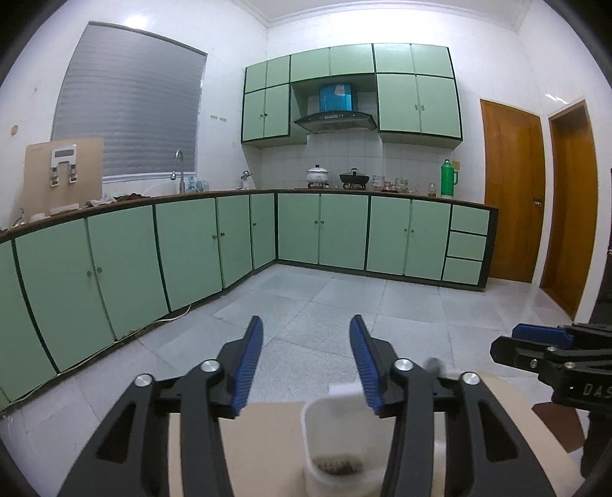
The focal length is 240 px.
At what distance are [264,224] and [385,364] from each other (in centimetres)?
219.1

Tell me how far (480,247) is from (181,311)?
2.41 metres

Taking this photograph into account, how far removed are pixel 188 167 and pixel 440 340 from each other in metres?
2.38

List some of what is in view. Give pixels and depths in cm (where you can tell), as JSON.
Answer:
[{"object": "spoon", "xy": [433, 365]}, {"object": "white container", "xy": [337, 432], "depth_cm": 14.6}]

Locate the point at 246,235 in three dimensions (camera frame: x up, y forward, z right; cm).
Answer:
(21.3, 194.1, -50.5)

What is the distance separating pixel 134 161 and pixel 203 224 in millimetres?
825

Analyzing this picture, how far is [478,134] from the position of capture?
1.73 meters

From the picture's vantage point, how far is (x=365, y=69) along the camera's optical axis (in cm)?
164.9

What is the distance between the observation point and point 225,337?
121.3 centimetres

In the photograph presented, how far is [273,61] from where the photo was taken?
195.6cm

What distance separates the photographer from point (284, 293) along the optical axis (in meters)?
1.80

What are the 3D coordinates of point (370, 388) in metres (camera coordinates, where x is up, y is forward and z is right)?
(-0.048, 0.076, 0.024)

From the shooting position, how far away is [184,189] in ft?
5.59

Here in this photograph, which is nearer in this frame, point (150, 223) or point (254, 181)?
point (150, 223)

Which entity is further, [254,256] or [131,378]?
[254,256]

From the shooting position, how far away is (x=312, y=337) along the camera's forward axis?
1.25 metres

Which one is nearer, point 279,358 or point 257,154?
point 279,358

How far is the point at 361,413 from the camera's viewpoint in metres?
0.15
